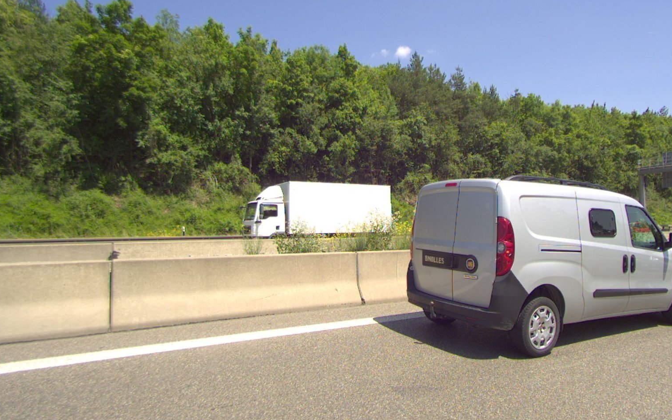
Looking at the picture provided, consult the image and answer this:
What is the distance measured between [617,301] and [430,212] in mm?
2635

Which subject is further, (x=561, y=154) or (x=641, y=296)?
(x=561, y=154)

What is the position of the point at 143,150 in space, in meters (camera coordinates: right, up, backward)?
(-14.19, 4.21, -33.32)

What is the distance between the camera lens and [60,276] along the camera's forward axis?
17.5 ft

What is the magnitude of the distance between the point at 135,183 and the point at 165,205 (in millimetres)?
3001

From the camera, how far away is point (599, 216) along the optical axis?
501cm

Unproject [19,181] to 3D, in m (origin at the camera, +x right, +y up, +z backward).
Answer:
(-20.19, 1.73, -29.37)

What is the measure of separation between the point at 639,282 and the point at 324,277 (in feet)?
14.3

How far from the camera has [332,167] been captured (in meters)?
40.8

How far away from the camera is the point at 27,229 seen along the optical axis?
26425mm

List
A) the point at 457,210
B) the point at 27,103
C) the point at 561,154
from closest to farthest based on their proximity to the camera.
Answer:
the point at 457,210 → the point at 27,103 → the point at 561,154

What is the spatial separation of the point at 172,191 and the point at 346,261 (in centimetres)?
2970

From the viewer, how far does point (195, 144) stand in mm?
34790

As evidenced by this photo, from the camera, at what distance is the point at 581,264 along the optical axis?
4.84 meters

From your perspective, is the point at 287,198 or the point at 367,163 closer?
the point at 287,198

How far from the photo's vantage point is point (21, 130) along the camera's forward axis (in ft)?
98.1

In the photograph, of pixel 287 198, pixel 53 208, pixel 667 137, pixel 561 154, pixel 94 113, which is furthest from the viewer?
pixel 667 137

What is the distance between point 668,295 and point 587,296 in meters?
1.96

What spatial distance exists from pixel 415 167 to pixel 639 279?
1618 inches

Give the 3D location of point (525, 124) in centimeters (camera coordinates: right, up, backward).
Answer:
(2370, 1033, -5310)

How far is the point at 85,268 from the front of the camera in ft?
17.9

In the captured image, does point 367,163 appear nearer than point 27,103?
No

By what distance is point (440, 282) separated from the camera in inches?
192
